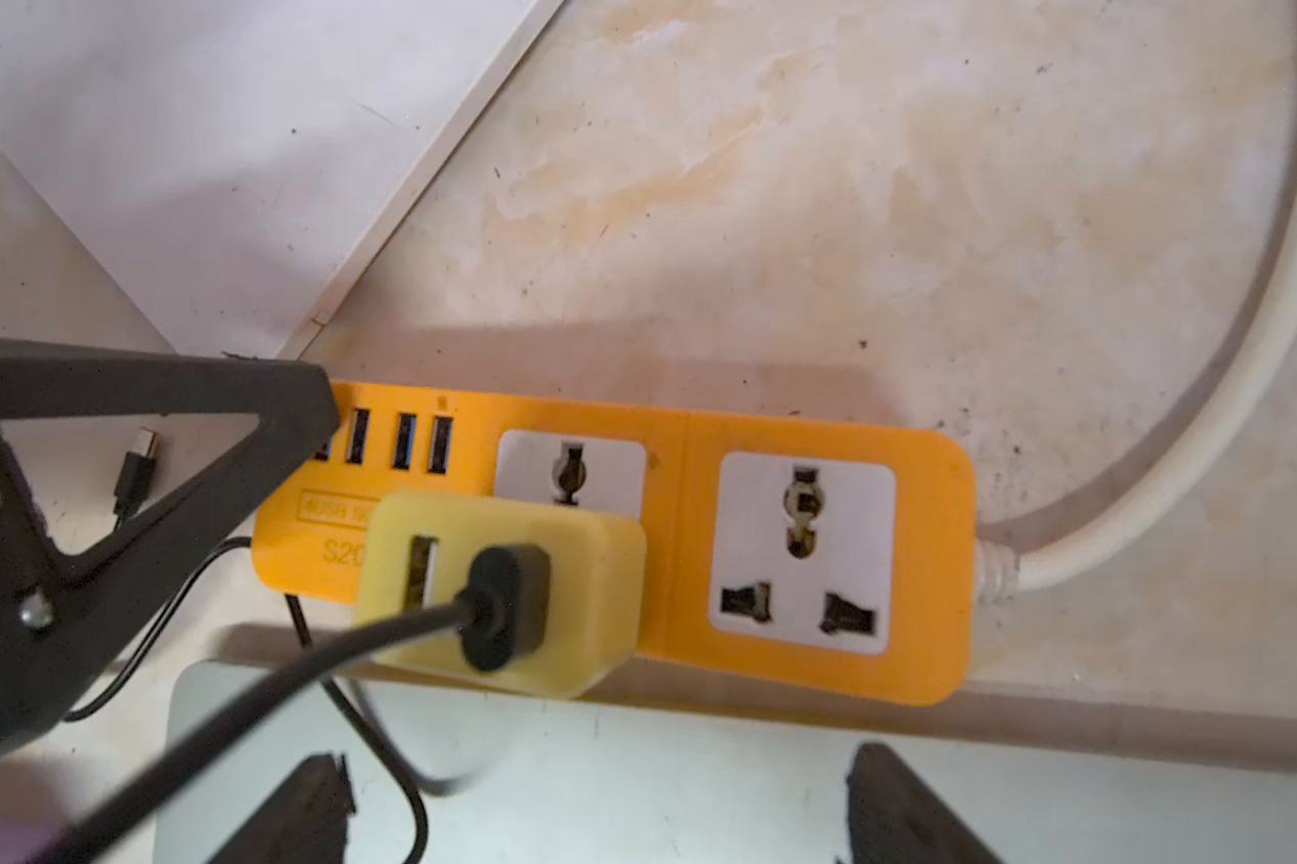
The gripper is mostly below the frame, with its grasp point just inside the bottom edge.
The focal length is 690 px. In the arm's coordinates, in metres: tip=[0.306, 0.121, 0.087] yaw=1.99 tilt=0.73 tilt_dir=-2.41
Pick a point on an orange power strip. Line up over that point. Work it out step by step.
Orange power strip: pixel (672, 548)
Where the gripper would land: (665, 726)
Offset right in the image ≈ 0.005 m
Offset up in the image ≈ 0.036 m
Image right, in the arm's axes = (cos(yaw), sin(yaw)) = (cos(1.99), sin(1.99)) = (-0.407, 0.913)
Image up, in the arm's axes = (-sin(yaw), cos(yaw)) = (-0.913, -0.407)
Move = offset right * image right + offset up * image up = 0.005 * (-0.407, 0.913) + 0.036 * (-0.913, -0.407) = (-0.035, -0.010) m
Goal = tip + move = (0.306, 0.121) + (-0.035, -0.010) = (0.271, 0.111) m
Distance to move = sqrt((-0.035)^2 + (-0.010)^2) = 0.036 m
Already lined up (within 0.02 m)? 0.036 >= 0.02, so no
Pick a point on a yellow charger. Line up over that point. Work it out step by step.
Yellow charger: pixel (595, 596)
Where the gripper would land: (665, 726)
Offset right in the image ≈ 0.000 m
Offset up in the image ≈ 0.027 m
Image right, in the arm's axes = (cos(yaw), sin(yaw)) = (cos(1.99), sin(1.99)) = (-0.407, 0.913)
Image up, in the arm's axes = (-sin(yaw), cos(yaw)) = (-0.913, -0.407)
Move = offset right * image right + offset up * image up = 0.000 * (-0.407, 0.913) + 0.027 * (-0.913, -0.407) = (-0.025, -0.011) m
Goal = tip + move = (0.306, 0.121) + (-0.025, -0.011) = (0.281, 0.110) m
Distance to move = sqrt((-0.025)^2 + (-0.011)^2) = 0.027 m
Already lined up (within 0.02 m)? 0.027 >= 0.02, so no
